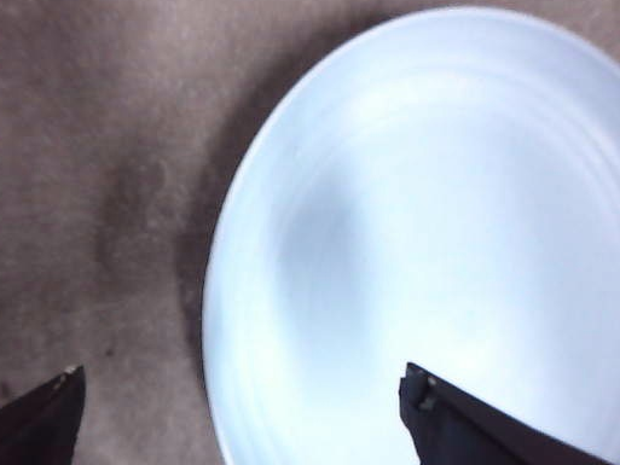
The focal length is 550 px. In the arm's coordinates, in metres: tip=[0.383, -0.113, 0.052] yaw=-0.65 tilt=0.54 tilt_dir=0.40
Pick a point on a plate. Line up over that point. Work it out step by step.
Plate: pixel (416, 273)
Going straight down, the gripper lands at: (218, 375)
Error right in the image ≈ 0.074 m
Error up in the image ≈ 0.033 m
Image right, in the arm's axes = (cos(yaw), sin(yaw)) = (cos(-0.65), sin(-0.65)) = (0.796, -0.605)
Image up, in the arm's axes = (-sin(yaw), cos(yaw)) = (0.605, 0.796)
Move = error right * image right + error up * image up = 0.074 * (0.796, -0.605) + 0.033 * (0.605, 0.796) = (0.079, -0.019) m
New position = tip + move = (0.383, -0.113) + (0.079, -0.019) = (0.462, -0.132) m
Length of the move = sqrt(0.079^2 + (-0.019)^2) = 0.081 m
Lined up to begin with (within 0.02 m)? 0.081 >= 0.02, so no
